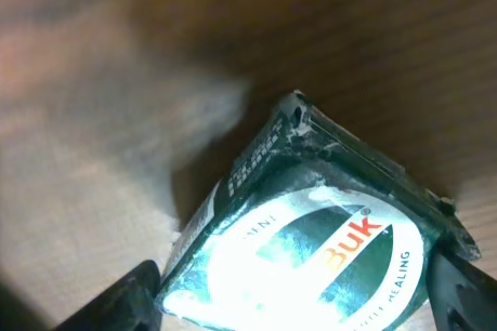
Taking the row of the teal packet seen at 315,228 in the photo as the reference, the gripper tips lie below it.
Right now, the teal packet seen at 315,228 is 1.0 inches from the gripper tips.
